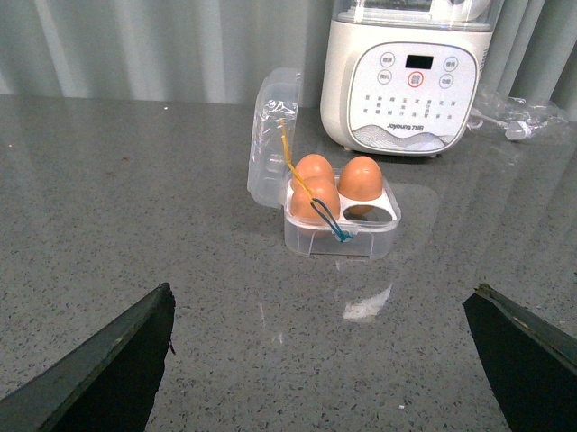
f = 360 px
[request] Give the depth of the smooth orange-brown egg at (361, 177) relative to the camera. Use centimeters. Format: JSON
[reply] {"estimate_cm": 32.7}
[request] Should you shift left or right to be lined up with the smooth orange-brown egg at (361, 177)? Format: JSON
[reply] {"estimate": "right"}
